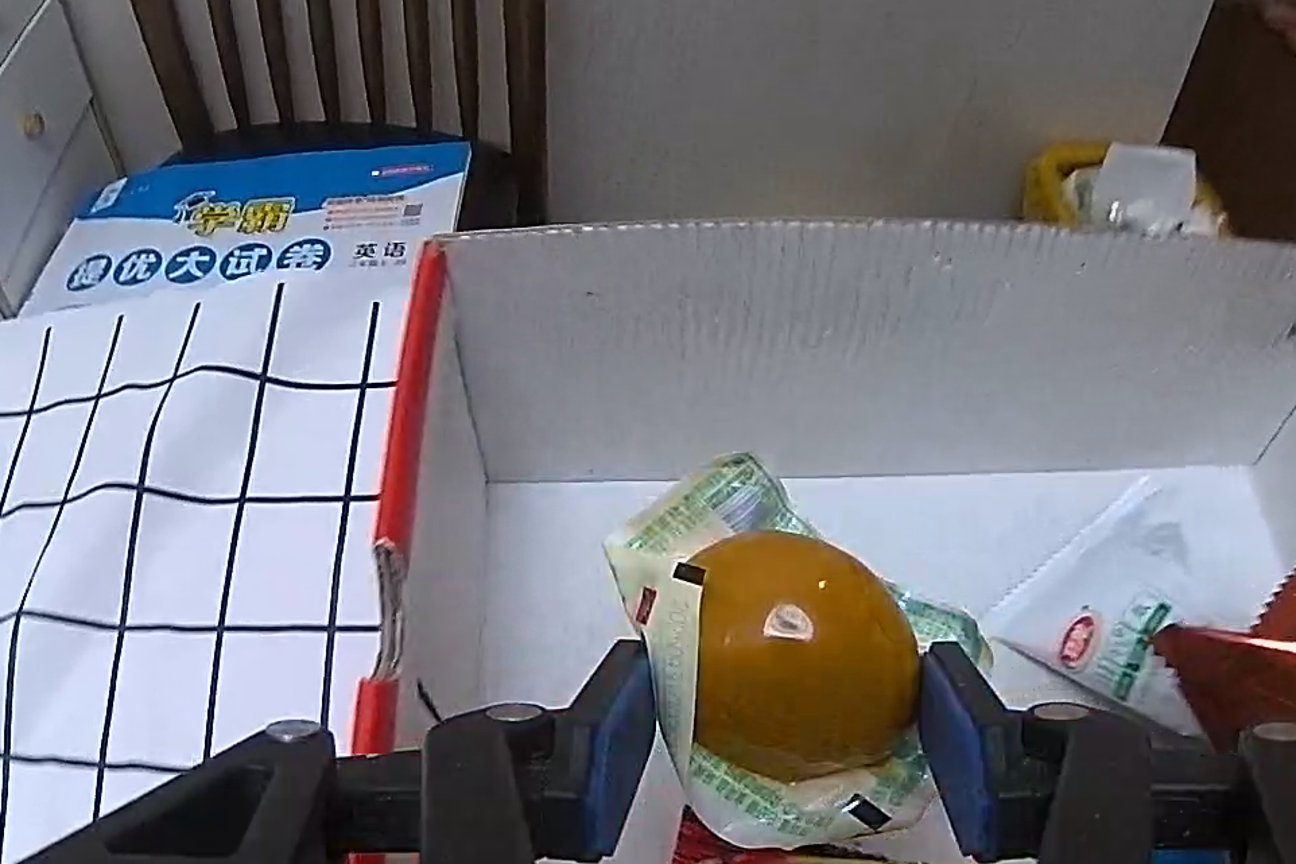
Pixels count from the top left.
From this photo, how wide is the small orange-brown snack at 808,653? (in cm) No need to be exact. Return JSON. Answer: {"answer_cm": 3}
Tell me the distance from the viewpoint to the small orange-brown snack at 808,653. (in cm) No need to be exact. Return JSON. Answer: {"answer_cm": 13}
